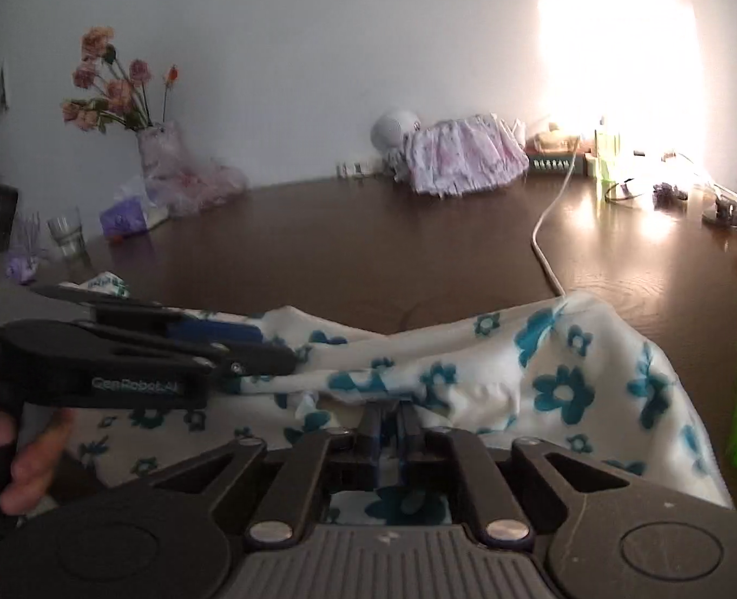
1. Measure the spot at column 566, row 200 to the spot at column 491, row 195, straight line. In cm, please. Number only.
10.6
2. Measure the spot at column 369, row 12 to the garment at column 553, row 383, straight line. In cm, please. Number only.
85.8
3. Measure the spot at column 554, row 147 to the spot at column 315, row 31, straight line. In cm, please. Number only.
57.8
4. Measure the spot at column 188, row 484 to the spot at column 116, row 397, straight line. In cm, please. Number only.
7.0
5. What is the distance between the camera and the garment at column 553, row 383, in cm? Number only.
14.6
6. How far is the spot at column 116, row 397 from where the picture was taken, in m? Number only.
0.117
